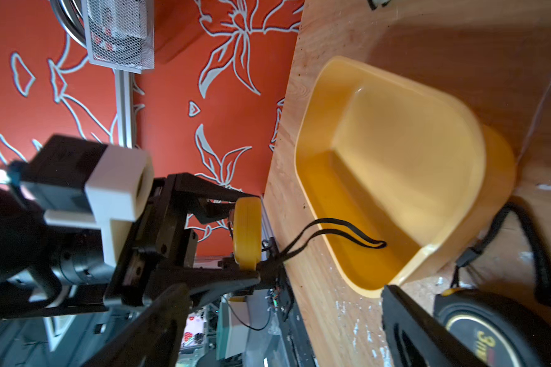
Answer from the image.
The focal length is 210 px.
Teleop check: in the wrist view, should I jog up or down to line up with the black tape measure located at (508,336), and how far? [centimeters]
Down: 3.5 cm
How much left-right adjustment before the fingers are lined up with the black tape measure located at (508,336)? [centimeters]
Right: 12.0 cm
